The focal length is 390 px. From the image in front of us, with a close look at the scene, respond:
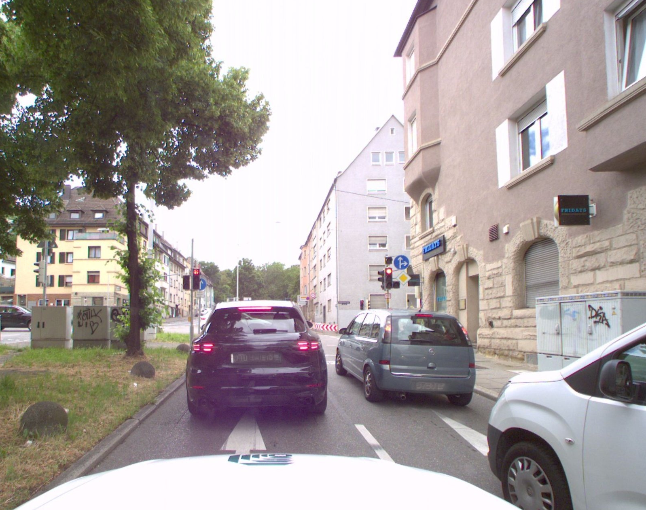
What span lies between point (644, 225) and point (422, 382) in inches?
202

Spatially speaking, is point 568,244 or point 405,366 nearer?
point 405,366

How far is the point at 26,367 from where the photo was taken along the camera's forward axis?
7.62 m

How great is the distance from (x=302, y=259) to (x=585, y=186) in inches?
2263

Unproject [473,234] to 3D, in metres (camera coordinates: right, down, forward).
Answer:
(4.69, -0.57, 13.95)

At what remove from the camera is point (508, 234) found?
1213 centimetres

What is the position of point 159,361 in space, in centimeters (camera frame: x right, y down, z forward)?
(-406, 258, 893)

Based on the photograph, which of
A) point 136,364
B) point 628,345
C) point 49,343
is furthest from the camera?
point 49,343

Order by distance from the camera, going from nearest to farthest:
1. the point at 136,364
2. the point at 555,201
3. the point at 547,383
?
the point at 547,383 < the point at 136,364 < the point at 555,201

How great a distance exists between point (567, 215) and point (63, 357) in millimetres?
11700

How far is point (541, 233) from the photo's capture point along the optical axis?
35.5 feet

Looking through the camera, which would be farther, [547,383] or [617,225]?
[617,225]

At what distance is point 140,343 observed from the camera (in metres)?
9.37

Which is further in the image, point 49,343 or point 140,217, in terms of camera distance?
point 49,343

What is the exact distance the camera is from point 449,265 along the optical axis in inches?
610

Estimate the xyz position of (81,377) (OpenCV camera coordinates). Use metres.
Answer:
(-4.55, 2.24, 6.54)

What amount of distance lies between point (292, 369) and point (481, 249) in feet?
33.1

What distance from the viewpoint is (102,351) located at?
9.07 m

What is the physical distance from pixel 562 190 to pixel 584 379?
881 cm

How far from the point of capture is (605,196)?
9.10 meters

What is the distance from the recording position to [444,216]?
16022mm

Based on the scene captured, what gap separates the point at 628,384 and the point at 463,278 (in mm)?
12976

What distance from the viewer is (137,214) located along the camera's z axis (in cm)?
945
